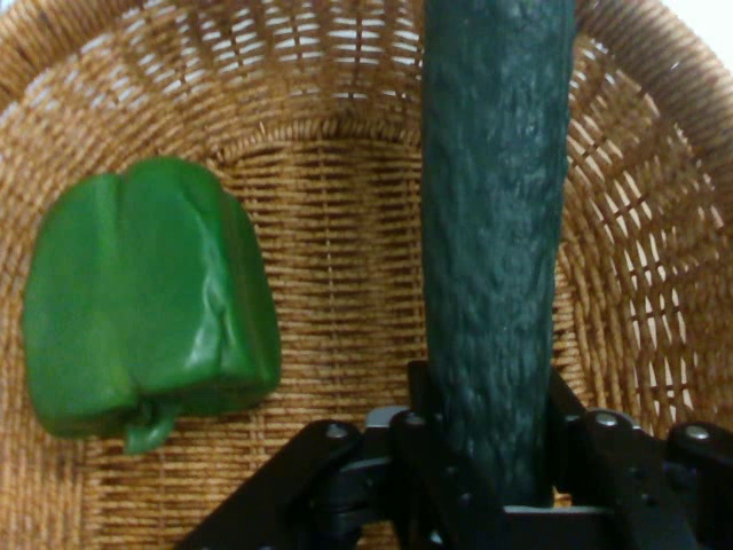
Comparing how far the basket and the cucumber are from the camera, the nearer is the cucumber.
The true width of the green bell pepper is 73mm.
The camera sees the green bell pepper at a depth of 189mm.
